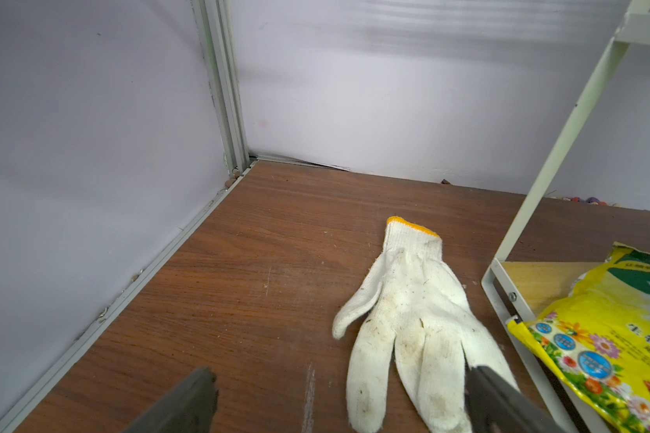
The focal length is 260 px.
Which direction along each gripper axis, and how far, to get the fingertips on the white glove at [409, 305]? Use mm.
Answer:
62 mm to the right / 68 mm down / 113 mm forward
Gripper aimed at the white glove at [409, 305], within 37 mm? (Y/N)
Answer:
N
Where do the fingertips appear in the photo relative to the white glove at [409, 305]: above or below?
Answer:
below
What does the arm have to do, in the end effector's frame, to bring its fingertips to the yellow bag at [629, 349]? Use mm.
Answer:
175 mm to the right / 42 mm down / 48 mm forward
